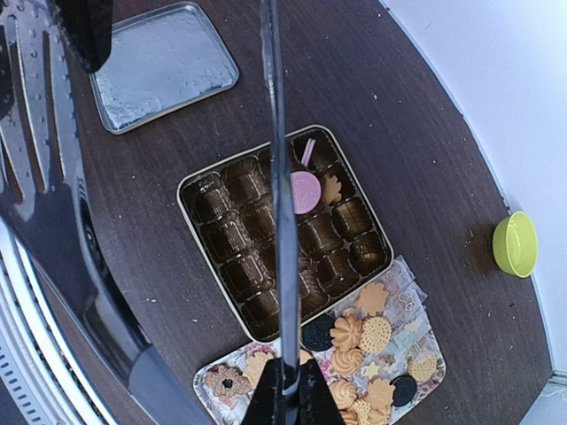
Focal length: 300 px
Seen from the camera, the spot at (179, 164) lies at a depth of 334 mm.
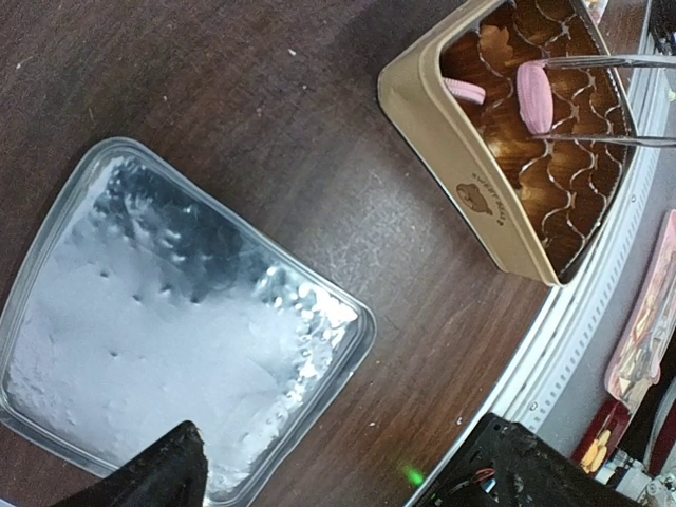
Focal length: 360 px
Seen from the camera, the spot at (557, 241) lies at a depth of 235 mm.
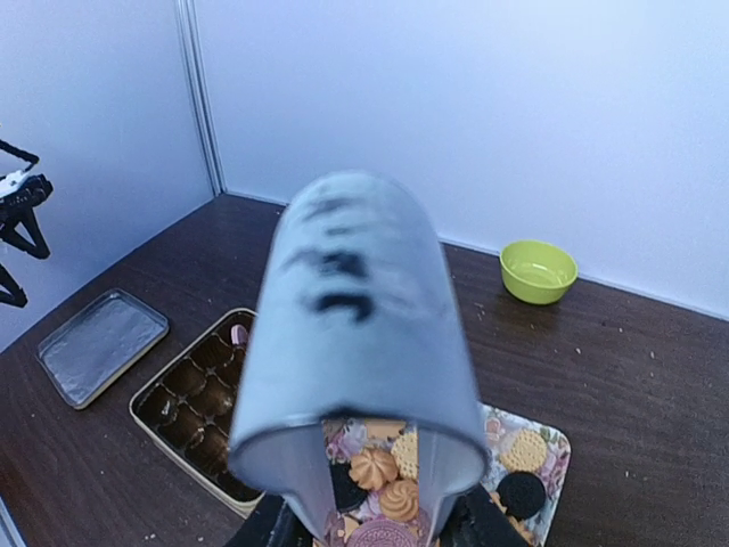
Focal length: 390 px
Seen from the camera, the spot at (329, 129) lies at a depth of 661 mm.
